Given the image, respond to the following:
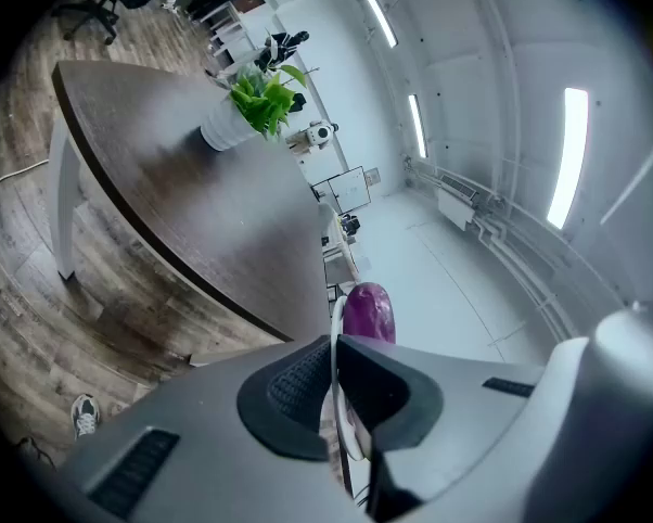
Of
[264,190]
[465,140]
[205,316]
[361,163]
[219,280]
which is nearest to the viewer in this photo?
[219,280]

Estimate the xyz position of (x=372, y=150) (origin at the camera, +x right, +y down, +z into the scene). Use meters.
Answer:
(1.169, -2.848, 3.614)

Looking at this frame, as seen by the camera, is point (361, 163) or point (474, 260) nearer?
point (474, 260)

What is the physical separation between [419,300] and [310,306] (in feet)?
7.463

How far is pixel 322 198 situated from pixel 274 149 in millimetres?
3554

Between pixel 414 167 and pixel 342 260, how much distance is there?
312.9 cm

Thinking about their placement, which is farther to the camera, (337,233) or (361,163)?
(361,163)

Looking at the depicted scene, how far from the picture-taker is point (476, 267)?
6.773ft

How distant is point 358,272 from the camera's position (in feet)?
8.676

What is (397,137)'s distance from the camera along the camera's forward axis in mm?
3368

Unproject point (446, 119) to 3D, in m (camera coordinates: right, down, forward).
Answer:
(2.158, -2.556, 1.963)

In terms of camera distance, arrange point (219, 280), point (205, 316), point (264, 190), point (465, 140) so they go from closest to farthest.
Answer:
point (219, 280) < point (264, 190) < point (205, 316) < point (465, 140)

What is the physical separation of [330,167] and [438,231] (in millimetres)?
3006

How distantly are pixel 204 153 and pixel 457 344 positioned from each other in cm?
261.3

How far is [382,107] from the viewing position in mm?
2880

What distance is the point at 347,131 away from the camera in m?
3.285

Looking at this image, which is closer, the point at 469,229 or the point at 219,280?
the point at 219,280

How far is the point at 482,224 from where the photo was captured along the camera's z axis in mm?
1870

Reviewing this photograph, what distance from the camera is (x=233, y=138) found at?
0.843 ft

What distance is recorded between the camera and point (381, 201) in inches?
169.82

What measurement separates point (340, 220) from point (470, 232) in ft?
8.286

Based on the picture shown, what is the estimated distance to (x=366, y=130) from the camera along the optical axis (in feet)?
10.749

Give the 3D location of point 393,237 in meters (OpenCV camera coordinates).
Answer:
(1.386, -0.505, 3.241)
